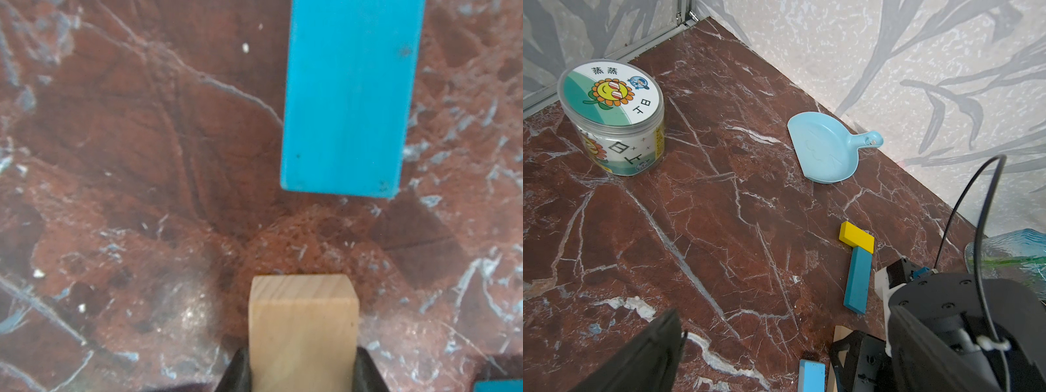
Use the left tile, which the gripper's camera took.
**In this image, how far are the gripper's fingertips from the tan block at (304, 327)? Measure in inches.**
about 0.9 in

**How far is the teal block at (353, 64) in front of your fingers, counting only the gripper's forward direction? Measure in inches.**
about 0.4 in

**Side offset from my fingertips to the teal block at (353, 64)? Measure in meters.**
right by 0.011 m

